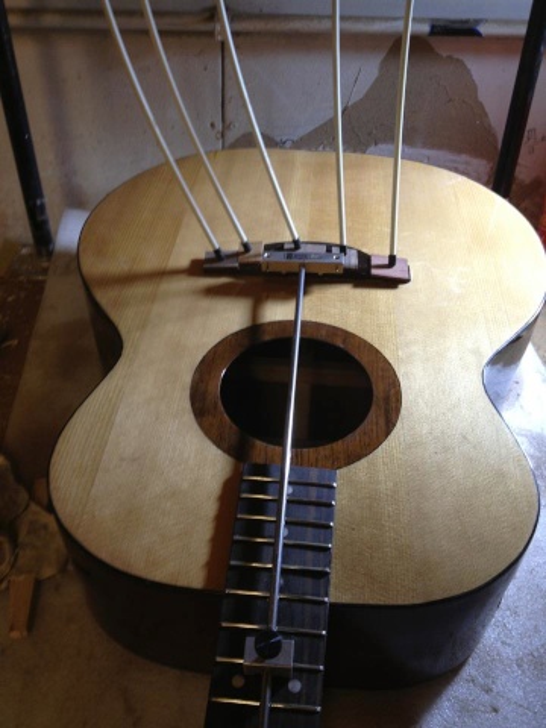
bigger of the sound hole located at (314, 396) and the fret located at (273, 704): The sound hole
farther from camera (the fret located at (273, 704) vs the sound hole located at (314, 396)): The sound hole
